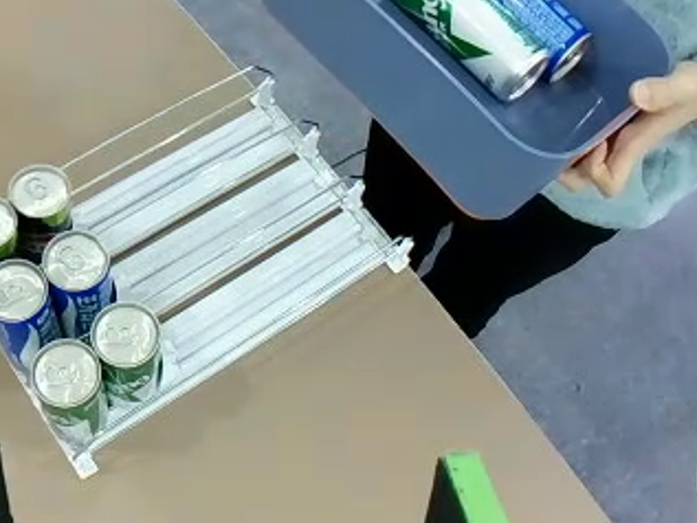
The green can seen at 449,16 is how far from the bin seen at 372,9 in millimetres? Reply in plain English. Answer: Measured in 3D, the distance from the bin seen at 372,9 to the green can seen at 449,16 is 81mm.
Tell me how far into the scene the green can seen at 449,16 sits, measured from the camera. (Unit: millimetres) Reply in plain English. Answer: The z-distance from the camera to the green can seen at 449,16 is 590mm.
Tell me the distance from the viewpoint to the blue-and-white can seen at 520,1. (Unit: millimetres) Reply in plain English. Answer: In this image, the depth of the blue-and-white can seen at 520,1 is roughly 591mm.
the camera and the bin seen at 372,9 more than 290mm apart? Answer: Yes
